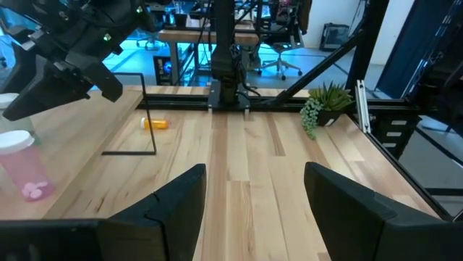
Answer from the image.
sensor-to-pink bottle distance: 197 millimetres
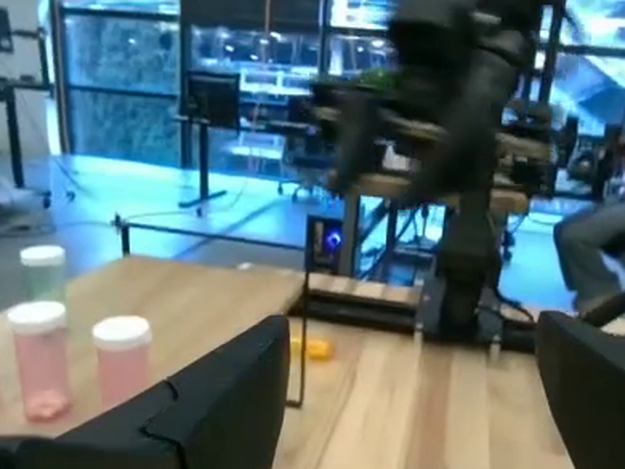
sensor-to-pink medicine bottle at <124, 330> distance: 264 millimetres
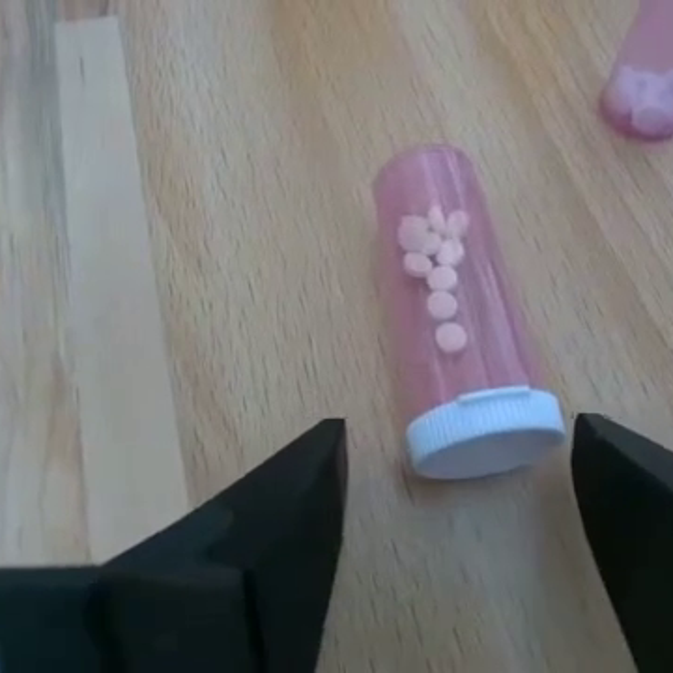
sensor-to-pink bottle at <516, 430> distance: 98 millimetres
